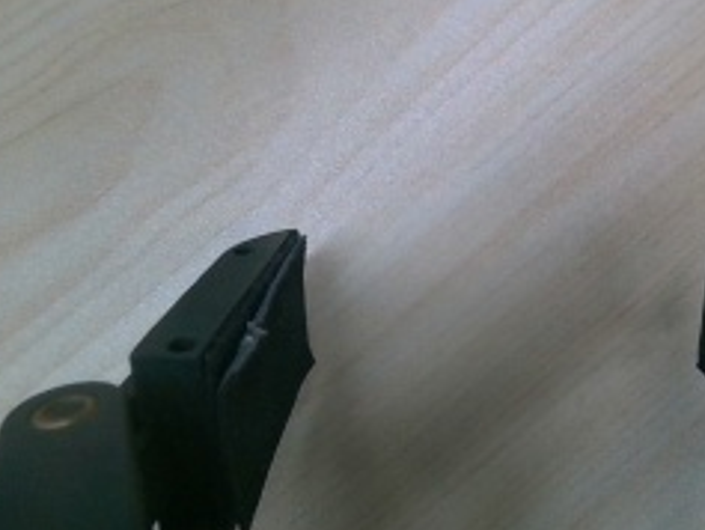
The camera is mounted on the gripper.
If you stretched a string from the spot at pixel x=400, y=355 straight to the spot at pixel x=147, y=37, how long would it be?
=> 7cm.
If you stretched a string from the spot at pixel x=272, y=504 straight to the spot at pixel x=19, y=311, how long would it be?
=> 5cm.
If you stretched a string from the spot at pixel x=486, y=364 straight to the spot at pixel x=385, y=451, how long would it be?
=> 2cm.
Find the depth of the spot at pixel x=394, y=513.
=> 11cm.
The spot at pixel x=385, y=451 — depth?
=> 11cm.
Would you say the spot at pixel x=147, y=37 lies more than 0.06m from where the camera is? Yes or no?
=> Yes.
